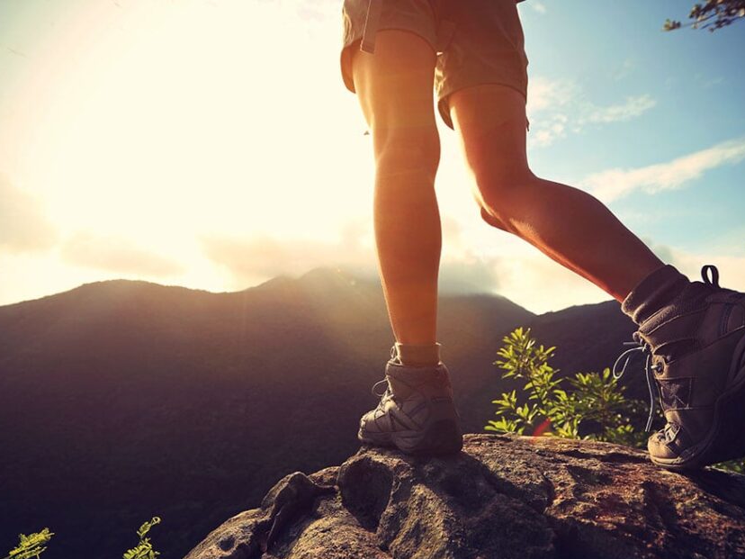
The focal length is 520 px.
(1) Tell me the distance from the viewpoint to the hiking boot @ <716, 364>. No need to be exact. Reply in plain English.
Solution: The estimated depth of the hiking boot @ <716, 364> from the camera is 0.61 m.
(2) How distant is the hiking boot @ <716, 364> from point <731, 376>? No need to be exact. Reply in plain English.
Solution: Going straight from point <731, 376> to the hiking boot @ <716, 364> covers 0.02 m.
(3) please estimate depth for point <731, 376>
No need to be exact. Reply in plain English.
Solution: The camera's distance to point <731, 376> comes out to 0.60 m.
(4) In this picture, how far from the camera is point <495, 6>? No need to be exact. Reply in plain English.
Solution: Point <495, 6> has a depth from the camera of 0.85 m.
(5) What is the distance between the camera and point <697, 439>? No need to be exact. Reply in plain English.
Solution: The estimated depth of point <697, 439> from the camera is 0.63 m.
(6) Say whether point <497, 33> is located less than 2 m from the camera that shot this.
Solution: yes
